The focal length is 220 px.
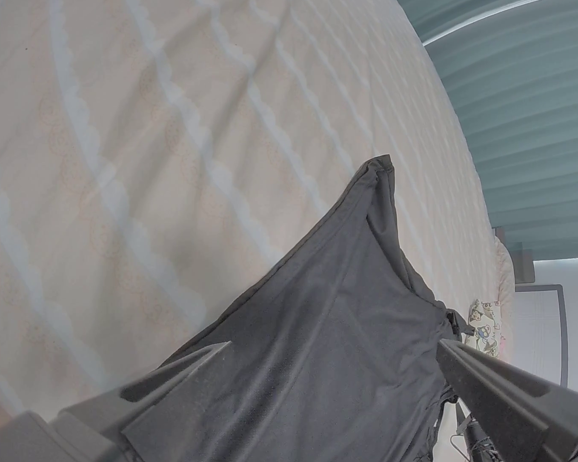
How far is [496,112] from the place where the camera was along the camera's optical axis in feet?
2.780

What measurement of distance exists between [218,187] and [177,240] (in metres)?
0.050

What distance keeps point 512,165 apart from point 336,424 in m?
1.679

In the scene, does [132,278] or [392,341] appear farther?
[392,341]

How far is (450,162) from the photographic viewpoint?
22.16 inches

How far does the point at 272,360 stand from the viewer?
16.8cm

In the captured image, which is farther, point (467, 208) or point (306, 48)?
point (467, 208)

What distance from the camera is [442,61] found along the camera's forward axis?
2.971 ft

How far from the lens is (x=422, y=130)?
44.9cm

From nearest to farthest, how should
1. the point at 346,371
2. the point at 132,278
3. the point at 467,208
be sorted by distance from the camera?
1. the point at 132,278
2. the point at 346,371
3. the point at 467,208

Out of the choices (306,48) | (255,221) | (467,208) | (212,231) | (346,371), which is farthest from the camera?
(467,208)

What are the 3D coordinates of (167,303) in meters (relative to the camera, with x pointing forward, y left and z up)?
(0.139, 0.084, -0.047)

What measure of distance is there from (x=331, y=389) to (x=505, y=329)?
1119mm

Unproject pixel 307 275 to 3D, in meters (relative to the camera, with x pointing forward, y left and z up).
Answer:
(0.201, -0.017, -0.040)

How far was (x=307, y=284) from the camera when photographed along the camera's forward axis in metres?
0.199

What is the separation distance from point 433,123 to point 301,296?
64.1 centimetres

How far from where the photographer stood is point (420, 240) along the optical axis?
1.142 feet

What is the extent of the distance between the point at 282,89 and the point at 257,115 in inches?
2.08

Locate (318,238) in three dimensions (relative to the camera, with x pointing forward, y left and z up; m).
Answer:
(0.214, -0.029, -0.007)

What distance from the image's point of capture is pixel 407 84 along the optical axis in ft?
1.475

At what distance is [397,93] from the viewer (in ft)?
1.293

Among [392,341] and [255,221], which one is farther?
[392,341]

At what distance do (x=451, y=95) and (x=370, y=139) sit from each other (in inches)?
51.63
